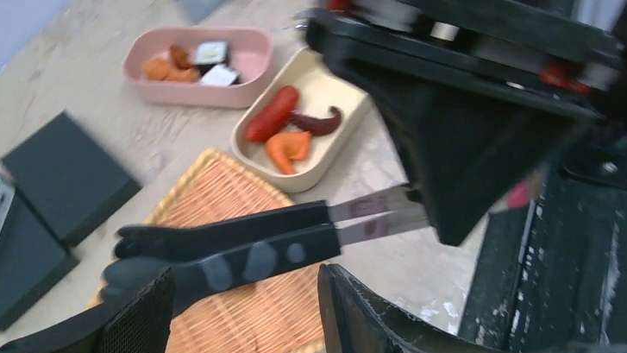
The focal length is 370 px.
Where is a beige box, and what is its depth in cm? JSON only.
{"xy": [306, 181], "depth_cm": 37.8}
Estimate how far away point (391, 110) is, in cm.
13.6
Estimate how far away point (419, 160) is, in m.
0.150
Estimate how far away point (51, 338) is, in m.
0.077
